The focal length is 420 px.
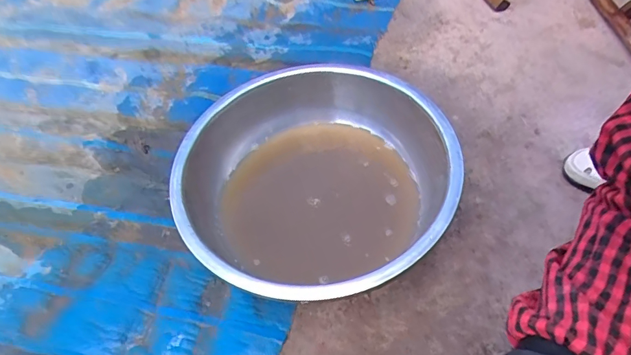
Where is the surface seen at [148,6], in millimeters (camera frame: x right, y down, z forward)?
(-455, -465, 1149)

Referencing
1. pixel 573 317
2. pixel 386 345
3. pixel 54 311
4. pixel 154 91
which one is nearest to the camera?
pixel 573 317

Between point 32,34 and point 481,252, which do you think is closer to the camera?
point 481,252

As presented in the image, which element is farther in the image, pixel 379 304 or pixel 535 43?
pixel 535 43

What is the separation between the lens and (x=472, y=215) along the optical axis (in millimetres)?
638

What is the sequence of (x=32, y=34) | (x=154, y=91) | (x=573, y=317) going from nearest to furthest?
(x=573, y=317) → (x=154, y=91) → (x=32, y=34)

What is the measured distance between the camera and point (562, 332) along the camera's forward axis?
0.875ft

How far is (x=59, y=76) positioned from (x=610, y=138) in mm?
943

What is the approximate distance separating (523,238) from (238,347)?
430 mm

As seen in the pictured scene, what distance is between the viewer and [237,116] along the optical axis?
2.226 feet

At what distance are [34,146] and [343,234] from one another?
611 millimetres

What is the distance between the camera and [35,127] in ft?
2.660

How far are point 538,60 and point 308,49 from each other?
18.70 inches

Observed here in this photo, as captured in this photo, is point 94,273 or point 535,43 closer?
point 94,273

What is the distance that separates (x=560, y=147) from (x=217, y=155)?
1.837 ft

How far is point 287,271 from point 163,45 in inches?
25.16

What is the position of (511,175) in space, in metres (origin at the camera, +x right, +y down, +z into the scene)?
(0.315, -0.004, 0.681)

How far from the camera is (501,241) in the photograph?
2.002 feet

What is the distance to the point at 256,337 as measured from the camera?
1.853 ft

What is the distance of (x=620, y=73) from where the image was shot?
789 mm

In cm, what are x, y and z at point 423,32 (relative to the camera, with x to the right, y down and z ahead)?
(23.8, -31.9, 93.4)

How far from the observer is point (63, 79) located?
86.4 centimetres

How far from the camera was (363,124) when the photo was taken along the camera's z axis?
718mm
